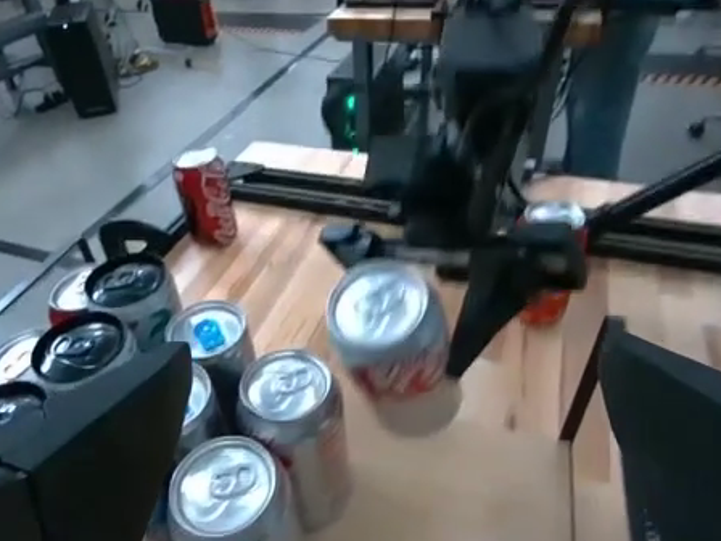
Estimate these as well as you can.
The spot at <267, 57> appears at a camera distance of 4.03 m.
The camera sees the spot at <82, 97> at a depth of 3.32 m.
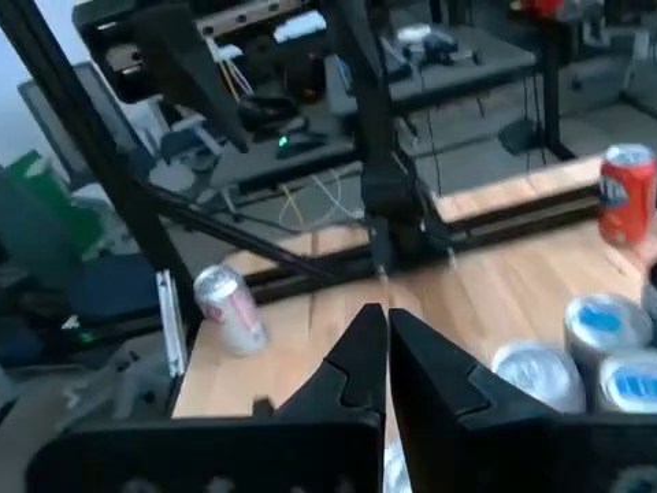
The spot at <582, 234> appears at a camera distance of 0.63 m.
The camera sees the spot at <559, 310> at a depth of 0.53 m.
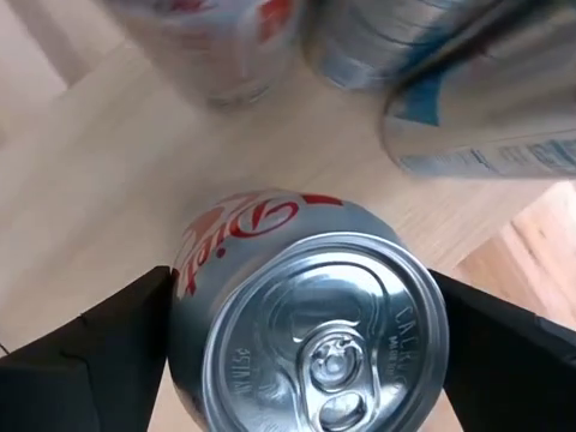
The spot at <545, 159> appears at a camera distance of 0.09 m.
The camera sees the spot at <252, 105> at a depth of 0.18 m.
